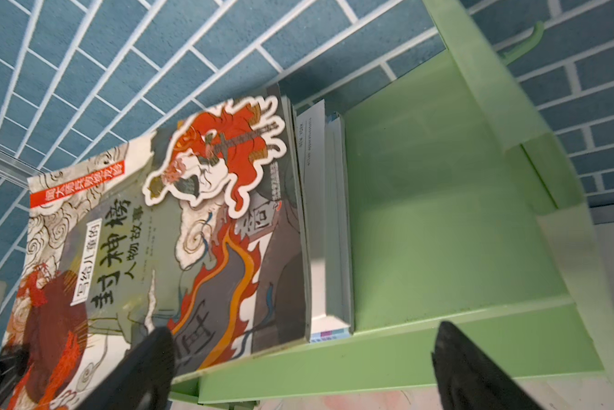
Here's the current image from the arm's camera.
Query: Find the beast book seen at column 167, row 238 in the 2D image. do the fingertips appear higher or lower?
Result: lower
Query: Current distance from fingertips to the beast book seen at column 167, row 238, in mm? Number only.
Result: 163
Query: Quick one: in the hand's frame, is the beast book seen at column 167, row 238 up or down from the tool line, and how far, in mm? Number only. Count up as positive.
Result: -62
